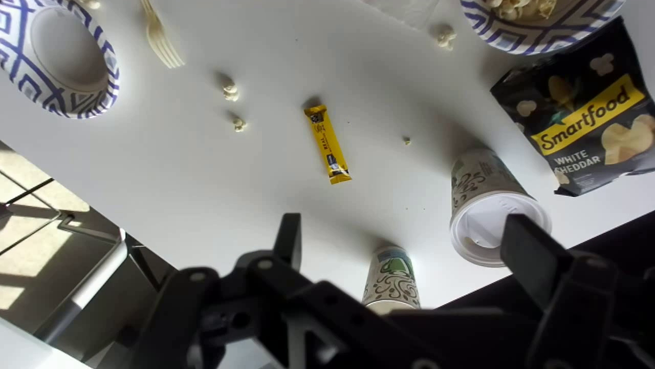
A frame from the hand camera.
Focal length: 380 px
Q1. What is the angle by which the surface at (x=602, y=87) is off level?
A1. approx. 32°

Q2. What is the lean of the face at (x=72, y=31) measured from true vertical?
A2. approx. 88°

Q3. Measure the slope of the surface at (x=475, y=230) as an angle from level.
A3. approx. 16°

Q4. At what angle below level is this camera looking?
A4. approx. 56°

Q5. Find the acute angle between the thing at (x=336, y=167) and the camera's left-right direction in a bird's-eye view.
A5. approx. 71°

